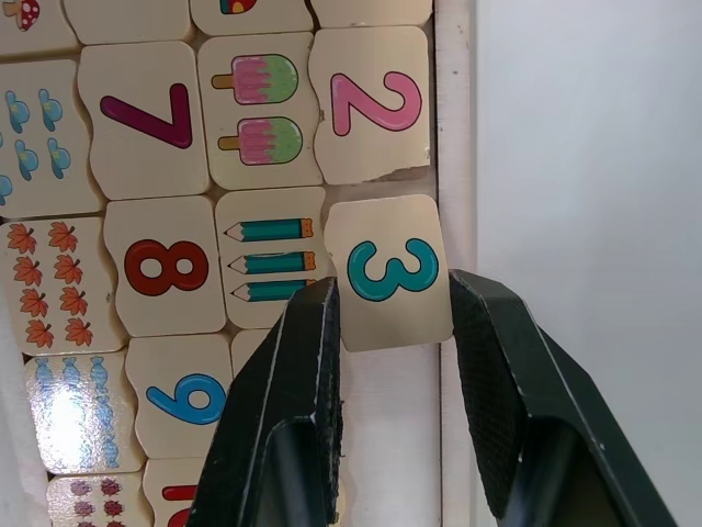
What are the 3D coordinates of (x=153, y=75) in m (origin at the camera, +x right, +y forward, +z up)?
(-0.046, 0.098, 0.043)

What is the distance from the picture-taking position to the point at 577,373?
6.6cm

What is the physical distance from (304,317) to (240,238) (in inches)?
1.38

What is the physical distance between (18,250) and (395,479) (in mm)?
118

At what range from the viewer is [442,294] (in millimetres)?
97

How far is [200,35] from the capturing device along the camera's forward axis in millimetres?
97

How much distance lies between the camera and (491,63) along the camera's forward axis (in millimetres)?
102

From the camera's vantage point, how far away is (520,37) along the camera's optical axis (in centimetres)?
10.1

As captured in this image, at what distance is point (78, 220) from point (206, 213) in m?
0.032

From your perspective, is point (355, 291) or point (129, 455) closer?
point (355, 291)

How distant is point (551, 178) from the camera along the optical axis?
108mm

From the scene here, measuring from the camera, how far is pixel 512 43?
0.333 ft

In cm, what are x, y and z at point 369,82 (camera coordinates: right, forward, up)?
(0.4, 10.0, 4.1)

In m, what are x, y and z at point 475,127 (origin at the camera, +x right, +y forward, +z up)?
(0.031, 0.105, 0.032)

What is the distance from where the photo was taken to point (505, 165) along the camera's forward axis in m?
0.107

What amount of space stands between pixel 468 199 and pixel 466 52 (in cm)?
3.5

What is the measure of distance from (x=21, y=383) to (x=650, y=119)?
18.0 cm

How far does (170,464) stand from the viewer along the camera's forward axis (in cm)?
11.8

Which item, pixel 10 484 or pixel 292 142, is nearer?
pixel 292 142

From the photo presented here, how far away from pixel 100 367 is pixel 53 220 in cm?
4.0
